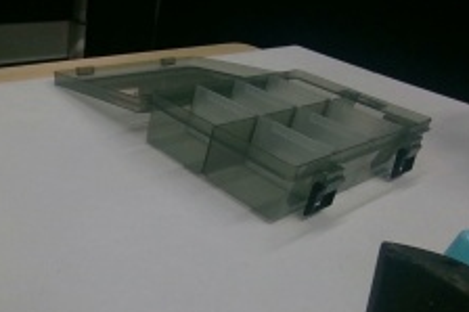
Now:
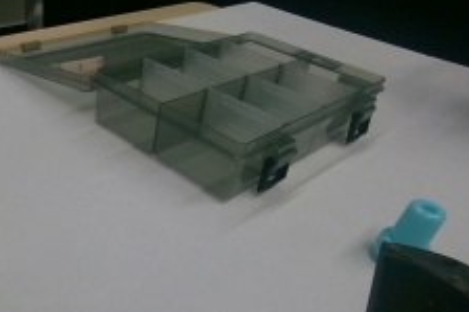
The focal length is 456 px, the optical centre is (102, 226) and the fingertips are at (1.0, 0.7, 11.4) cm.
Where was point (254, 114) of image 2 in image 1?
[302, 141]
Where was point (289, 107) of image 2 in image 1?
[337, 138]
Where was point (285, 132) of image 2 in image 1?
[334, 160]
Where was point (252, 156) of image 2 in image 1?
[302, 179]
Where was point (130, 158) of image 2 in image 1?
[179, 177]
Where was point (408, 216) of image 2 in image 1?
[459, 245]
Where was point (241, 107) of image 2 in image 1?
[290, 135]
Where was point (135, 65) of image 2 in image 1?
[186, 92]
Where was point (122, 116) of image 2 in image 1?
[173, 137]
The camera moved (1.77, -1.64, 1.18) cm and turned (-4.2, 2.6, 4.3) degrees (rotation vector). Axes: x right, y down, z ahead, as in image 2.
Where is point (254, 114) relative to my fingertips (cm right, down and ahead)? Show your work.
In image 1: (302, 141)
Lens distortion: small
Corrected for the turn = (302, 141) rotated by (4.2, -2.6, -4.3) degrees = (273, 94)
Shift in y = 94 - 114 = -20 px
Pixels from centre = 94 - 226 = -132 px
Depth = (focal length * move down - pixels from centre * move ahead) / shift = (456 * (-1.64) - (-132) * 1.18) / (-20) = (-747.84 - (-155.76)) / (-20) = -592.08 / (-20) = 29.6 cm
Right of the camera = (x - centre x) * depth / focal length = (254 - 102) * 29.6 / 456 = 9.9 cm
Down from the camera = (y - centre y) * depth / focal length = (114 - 226) * 29.6 / 456 = -7.3 cm
From the fingertips = (right, down, depth) - fingertips = (9.9, -7.3, 29.6) - (1.0, 0.7, 11.4) = (8.9, -8.0, 18.2) cm
If I closed now, would that point be between the fingertips? no
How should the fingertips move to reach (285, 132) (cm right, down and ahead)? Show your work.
In image 1: (334, 160)
Lens distortion: small
Corrected for the turn = (334, 160) rotated by (4.2, -2.6, -4.3) degrees = (305, 111)
Shift in y = 111 - 132 = -21 px
Pixels from centre = 111 - 226 = -115 px
Depth = (focal length * move down - pixels from centre * move ahead) / shift = (456 * (-1.64) - (-115) * 1.18) / (-21) = (-747.84 - (-135.7)) / (-21) = -612.14 / (-21) = 29.1 cm
Right of the camera = (x - centre x) * depth / focal length = (285 - 102) * 29.1 / 456 = 11.7 cm
Down from the camera = (y - centre y) * depth / focal length = (132 - 226) * 29.1 / 456 = -6.0 cm
From the fingertips = (right, down, depth) - fingertips = (11.7, -6.0, 29.1) - (1.0, 0.7, 11.4) = (10.7, -6.7, 17.7) cm
If I closed now, would that point be between the fingertips? no
